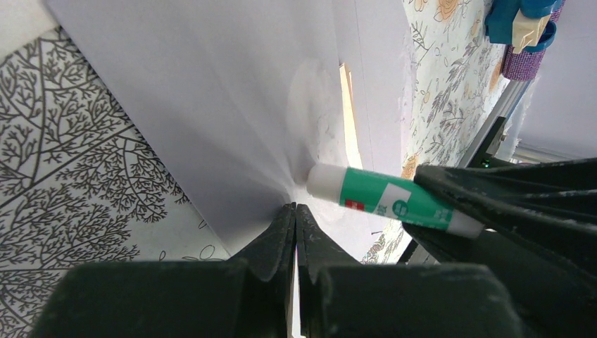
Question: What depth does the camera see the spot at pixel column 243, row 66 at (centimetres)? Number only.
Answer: 10.6

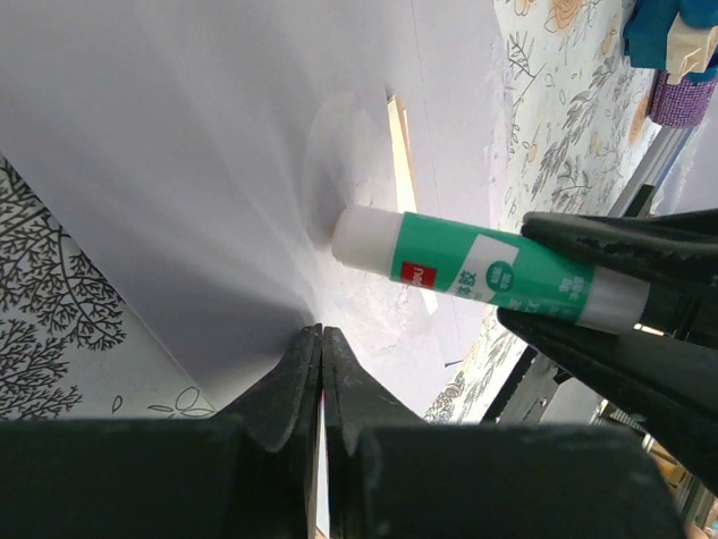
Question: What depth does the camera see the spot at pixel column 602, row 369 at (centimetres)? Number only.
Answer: 11.0

